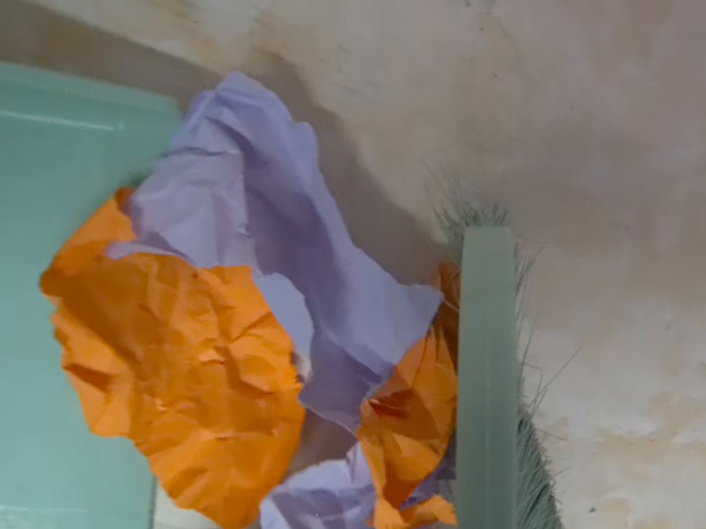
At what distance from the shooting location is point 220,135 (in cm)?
18.9

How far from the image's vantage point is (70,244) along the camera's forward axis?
0.190 metres

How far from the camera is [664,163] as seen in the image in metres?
0.210

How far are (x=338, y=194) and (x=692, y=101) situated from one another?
0.124 m

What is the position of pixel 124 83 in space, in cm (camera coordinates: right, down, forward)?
(-6.0, -4.5, 20.3)

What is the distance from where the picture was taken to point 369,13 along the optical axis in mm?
206

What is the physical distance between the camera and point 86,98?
7.74 inches

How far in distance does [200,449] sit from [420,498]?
0.206ft

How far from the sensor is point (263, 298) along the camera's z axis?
18.2 cm

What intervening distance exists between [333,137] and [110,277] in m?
0.072

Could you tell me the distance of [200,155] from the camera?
190mm

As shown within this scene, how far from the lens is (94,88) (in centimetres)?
19.7

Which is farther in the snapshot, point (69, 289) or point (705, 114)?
point (705, 114)

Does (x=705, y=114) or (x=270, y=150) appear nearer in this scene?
(x=270, y=150)

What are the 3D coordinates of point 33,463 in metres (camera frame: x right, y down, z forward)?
(-0.088, 0.054, 0.199)

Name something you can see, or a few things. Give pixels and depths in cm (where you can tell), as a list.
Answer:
- brush (486, 406)
- paper scraps (184, 378): 18.1 cm

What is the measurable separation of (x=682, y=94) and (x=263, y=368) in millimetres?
161
